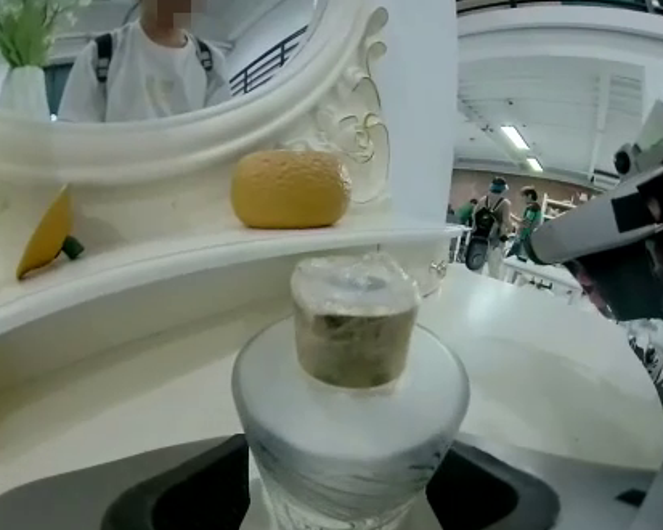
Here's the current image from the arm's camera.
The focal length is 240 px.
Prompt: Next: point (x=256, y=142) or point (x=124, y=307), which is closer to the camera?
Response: Point (x=124, y=307).

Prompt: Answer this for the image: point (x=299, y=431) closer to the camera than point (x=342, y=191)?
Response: Yes.

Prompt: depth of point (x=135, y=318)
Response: 169mm.

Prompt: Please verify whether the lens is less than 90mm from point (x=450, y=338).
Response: No.

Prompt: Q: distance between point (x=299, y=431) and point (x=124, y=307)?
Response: 193mm.

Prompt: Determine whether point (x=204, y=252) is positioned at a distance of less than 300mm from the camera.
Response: Yes.

